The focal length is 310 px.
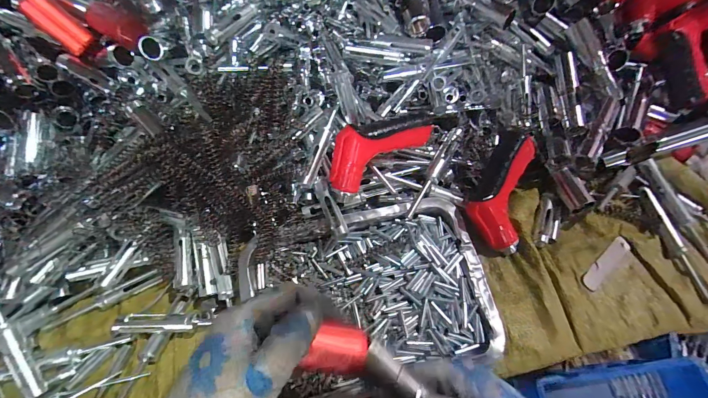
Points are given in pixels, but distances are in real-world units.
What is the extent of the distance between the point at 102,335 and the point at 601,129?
623 mm

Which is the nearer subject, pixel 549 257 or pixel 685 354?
pixel 549 257

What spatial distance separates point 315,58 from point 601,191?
39.7 centimetres

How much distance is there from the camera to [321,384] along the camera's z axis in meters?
0.306

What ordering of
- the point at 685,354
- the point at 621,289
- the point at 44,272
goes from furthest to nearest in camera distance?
the point at 685,354 > the point at 621,289 > the point at 44,272

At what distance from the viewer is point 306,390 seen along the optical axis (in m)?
0.303

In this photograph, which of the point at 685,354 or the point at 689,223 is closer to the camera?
the point at 689,223

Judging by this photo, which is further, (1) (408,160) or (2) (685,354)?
(2) (685,354)

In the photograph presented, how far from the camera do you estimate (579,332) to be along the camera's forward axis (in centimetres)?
33.5

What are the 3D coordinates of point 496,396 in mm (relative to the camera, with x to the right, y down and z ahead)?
(101, 139, 220)

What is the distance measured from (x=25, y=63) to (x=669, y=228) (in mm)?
768

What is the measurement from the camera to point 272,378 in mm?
178

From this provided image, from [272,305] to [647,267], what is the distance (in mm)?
427

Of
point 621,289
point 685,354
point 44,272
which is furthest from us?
point 685,354

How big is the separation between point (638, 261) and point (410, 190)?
279mm

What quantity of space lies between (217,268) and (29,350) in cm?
18.4

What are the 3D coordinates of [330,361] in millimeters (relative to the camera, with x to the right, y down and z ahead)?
(-15, 107, 205)

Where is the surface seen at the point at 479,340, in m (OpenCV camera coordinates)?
(0.128, 0.145, 0.321)

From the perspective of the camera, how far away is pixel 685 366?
2.089 feet

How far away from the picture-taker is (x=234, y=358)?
17.9 centimetres

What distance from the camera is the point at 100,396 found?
303 mm

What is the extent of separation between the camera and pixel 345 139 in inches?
12.91

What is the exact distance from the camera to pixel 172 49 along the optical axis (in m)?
0.376
